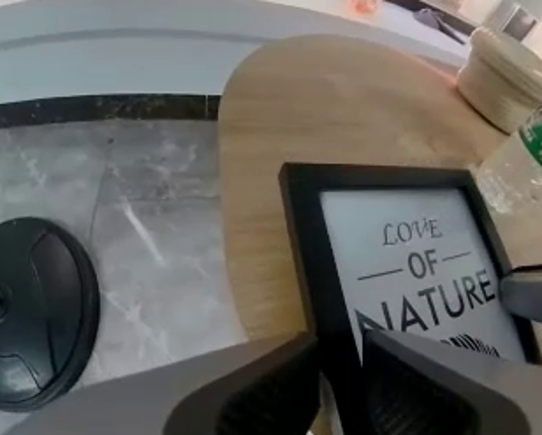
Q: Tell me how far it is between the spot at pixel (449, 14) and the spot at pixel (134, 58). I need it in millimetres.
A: 1199 millimetres
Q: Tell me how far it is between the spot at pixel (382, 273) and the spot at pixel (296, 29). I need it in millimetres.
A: 709 millimetres
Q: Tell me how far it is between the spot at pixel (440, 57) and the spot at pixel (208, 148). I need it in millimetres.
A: 820 millimetres
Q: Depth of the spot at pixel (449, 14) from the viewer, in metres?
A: 0.783 metres
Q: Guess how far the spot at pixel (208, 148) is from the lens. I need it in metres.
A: 0.874 metres
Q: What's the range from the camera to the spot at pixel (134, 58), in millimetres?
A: 656 millimetres
